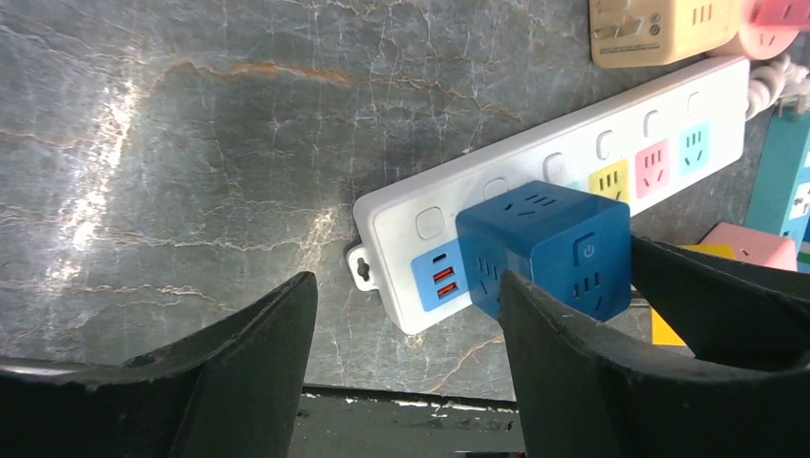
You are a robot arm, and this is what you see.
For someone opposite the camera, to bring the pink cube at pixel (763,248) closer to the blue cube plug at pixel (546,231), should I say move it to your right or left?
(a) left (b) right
b
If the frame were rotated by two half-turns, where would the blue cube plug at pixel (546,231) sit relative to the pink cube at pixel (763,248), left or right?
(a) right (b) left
b
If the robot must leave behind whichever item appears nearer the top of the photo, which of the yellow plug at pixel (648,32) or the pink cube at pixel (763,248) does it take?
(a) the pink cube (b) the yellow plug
a
